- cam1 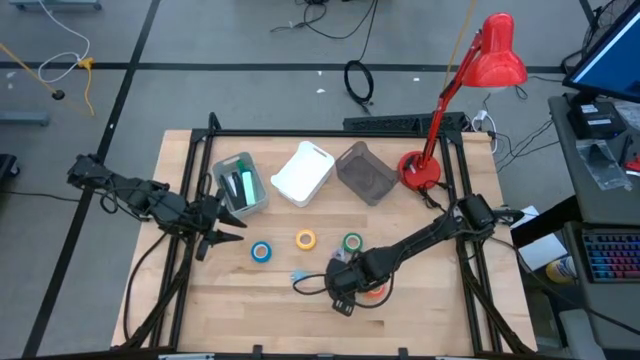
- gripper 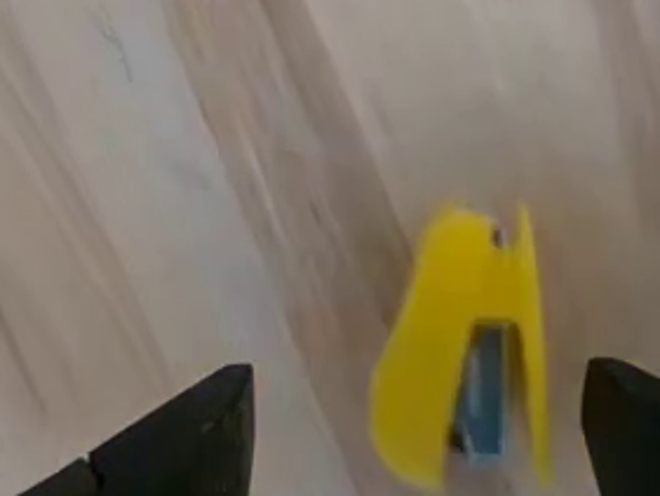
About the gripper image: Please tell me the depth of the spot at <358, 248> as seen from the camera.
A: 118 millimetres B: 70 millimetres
A: 118 millimetres

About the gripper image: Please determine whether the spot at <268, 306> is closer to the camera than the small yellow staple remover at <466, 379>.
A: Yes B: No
B: No

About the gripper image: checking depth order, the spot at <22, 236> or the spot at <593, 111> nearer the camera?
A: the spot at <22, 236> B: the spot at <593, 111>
B: the spot at <593, 111>

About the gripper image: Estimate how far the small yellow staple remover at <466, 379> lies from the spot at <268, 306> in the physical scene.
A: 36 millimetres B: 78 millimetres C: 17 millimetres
A: 36 millimetres

